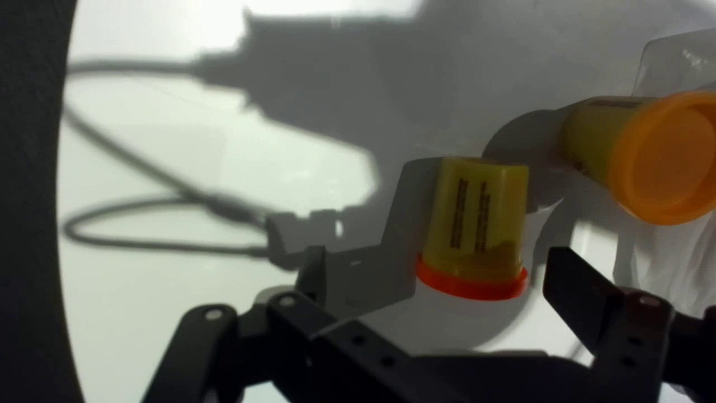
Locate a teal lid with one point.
no teal lid in view
Estimate the distance from the camera to pixel (538, 113). Measure in cm. A rough figure will do. Say it as you would aloud.
twenty centimetres
Find a red-lidded tub and give the pixel.
(475, 218)
